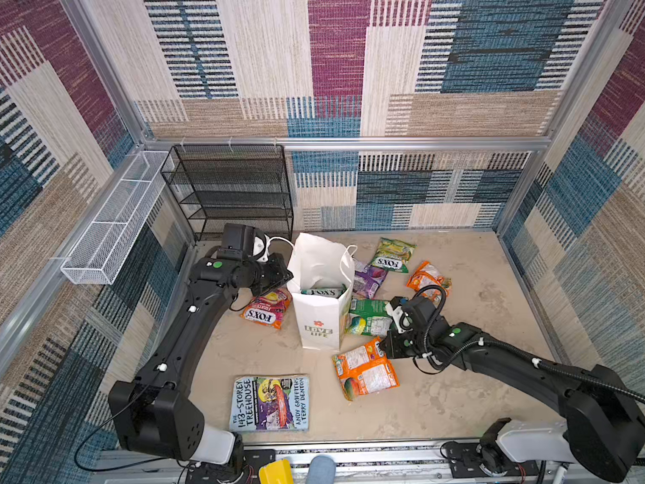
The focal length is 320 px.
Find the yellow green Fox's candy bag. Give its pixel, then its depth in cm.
(390, 255), 112.4 cm
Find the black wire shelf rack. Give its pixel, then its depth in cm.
(216, 186), 110.5 cm
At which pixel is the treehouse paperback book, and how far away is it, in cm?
(259, 404), 81.3 cm
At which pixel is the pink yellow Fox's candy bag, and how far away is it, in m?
(270, 308), 0.981 m
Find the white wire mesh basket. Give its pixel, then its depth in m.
(101, 254), 0.718 m
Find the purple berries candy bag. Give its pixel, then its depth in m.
(368, 279), 1.069 m
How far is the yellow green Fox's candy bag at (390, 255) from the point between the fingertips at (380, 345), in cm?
37.4
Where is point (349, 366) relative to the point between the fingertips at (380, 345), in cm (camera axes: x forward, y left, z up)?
0.4, 8.2, -5.7
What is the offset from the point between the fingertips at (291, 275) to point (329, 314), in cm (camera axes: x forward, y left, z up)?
-2.8, -9.5, -9.2
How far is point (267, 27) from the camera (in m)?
0.749
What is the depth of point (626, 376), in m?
0.743
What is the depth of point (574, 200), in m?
0.896
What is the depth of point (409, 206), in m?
1.208
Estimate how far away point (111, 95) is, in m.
0.831
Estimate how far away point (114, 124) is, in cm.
84.8
